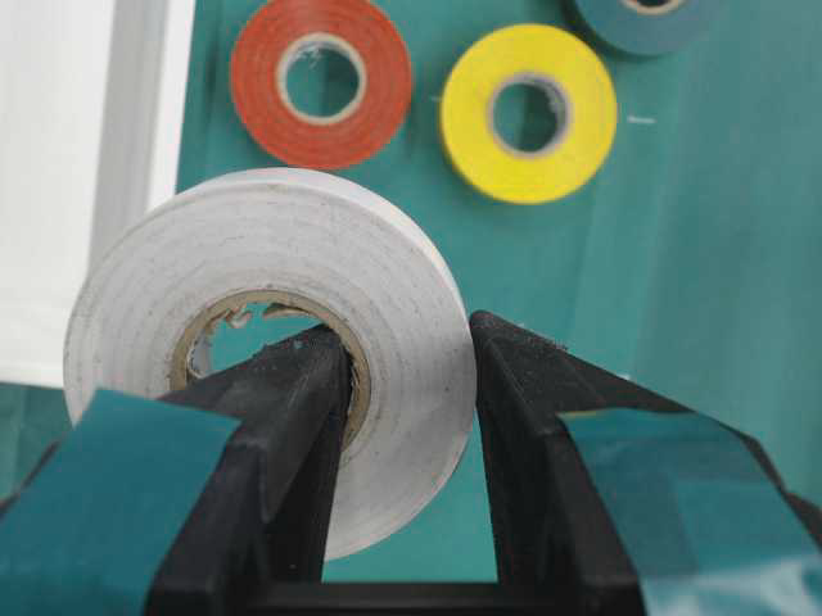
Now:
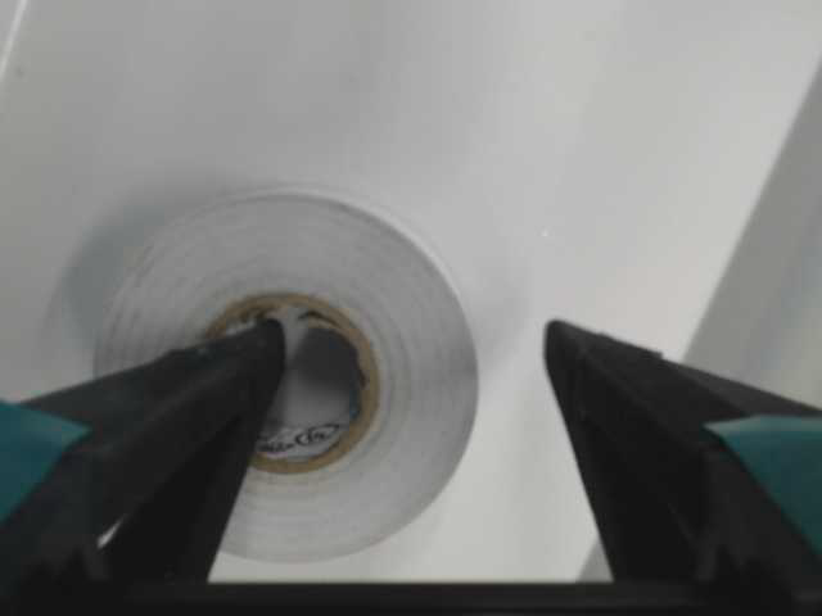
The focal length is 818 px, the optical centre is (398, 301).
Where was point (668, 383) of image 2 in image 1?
on the gripper
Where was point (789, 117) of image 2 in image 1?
out of view
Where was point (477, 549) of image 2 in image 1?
[39, 151]
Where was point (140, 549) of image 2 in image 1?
on the gripper
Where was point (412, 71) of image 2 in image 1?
out of view
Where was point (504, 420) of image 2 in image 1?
[30, 77]
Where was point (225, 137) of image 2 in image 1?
out of view
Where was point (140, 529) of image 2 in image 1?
on the gripper
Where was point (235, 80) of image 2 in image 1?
out of view
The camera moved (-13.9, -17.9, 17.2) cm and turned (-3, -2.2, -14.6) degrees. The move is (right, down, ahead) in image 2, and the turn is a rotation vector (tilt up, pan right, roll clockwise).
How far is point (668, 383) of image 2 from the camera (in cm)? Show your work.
In image 1: it moves with the camera, so can't triangulate
Estimated depth ≈ 11.2 cm
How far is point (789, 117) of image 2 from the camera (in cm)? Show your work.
In image 1: out of view, so can't triangulate
Estimated depth ≈ 17.3 cm
